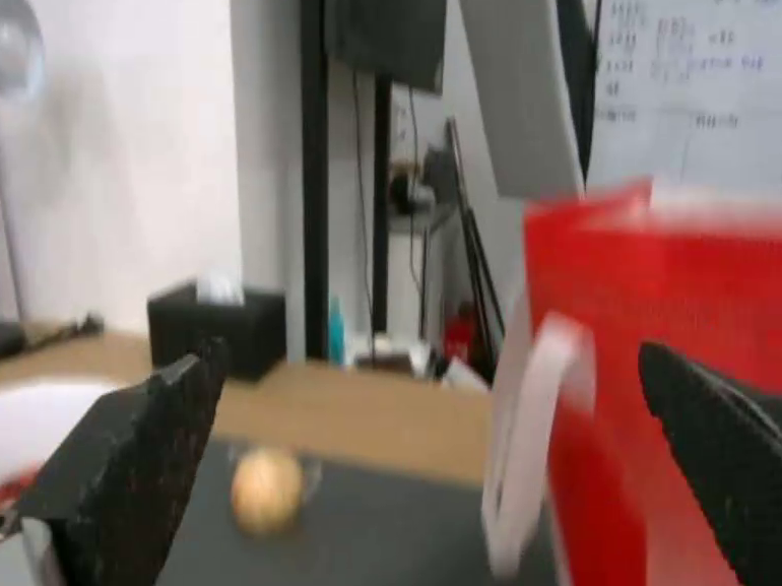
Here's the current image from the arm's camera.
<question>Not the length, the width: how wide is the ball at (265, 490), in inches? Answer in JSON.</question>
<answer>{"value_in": 3.0}</answer>
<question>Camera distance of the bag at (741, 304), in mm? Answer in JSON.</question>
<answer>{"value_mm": 161}</answer>
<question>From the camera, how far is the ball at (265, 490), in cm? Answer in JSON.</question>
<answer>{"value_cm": 50.6}</answer>
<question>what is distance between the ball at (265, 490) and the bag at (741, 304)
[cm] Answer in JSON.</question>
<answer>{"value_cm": 44.1}</answer>
